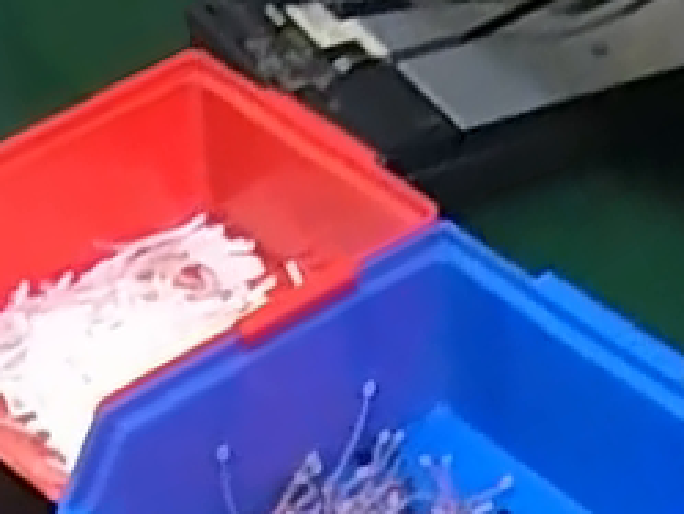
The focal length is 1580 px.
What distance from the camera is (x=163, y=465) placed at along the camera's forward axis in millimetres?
408

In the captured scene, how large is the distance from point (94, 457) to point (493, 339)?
0.129m

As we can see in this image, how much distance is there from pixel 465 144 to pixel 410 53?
59 millimetres

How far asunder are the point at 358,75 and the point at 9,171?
6.43 inches

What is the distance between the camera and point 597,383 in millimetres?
484

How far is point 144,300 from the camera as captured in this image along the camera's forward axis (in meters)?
0.493

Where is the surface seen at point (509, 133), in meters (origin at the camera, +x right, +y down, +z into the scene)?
(0.059, -0.044, 0.575)

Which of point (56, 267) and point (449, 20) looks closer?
point (56, 267)

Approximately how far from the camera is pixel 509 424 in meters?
0.482

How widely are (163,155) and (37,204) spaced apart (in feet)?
0.153

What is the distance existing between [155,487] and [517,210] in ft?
0.752

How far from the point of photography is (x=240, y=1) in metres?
0.627

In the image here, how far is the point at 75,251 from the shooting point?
514 mm

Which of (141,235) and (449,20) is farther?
(449,20)

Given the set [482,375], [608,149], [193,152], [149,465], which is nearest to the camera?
[149,465]

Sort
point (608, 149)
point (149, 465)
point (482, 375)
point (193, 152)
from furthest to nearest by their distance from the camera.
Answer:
point (608, 149)
point (193, 152)
point (482, 375)
point (149, 465)

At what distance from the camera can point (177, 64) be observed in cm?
50.6

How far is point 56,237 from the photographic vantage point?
0.506 m

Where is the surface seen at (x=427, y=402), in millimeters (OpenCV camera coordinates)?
(24, 42, 463)

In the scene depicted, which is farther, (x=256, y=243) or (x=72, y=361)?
(x=256, y=243)

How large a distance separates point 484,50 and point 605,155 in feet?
0.199

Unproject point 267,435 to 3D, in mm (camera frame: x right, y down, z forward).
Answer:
(-20, 48, 429)

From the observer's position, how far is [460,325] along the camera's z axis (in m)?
0.457
